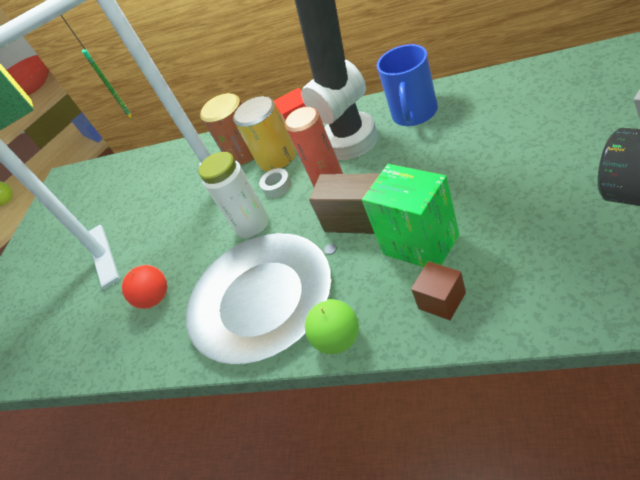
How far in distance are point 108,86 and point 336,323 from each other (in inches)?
19.08

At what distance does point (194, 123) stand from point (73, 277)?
56.2cm

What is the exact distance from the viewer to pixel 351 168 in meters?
0.91

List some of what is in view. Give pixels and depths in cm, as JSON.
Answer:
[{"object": "can", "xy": [265, 133], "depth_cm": 90.6}, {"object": "jar", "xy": [233, 194], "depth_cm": 80.6}]

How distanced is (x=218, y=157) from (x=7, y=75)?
302 millimetres

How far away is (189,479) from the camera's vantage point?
61.05 inches

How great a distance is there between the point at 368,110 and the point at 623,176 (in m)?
0.54

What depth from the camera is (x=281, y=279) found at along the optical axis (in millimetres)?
795

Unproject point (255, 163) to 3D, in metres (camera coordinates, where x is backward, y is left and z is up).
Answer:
(-1.003, 0.116, 0.138)

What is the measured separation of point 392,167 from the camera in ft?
2.32

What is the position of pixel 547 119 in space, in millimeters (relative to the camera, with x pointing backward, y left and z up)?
(-834, -341, 181)

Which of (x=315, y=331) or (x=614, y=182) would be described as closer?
(x=614, y=182)

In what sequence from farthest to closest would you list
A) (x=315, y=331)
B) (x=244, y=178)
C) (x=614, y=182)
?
(x=244, y=178), (x=315, y=331), (x=614, y=182)

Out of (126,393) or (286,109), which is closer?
(126,393)

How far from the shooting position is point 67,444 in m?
1.77

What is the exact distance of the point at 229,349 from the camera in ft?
2.41

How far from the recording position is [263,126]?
897mm

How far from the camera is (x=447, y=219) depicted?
70.3cm
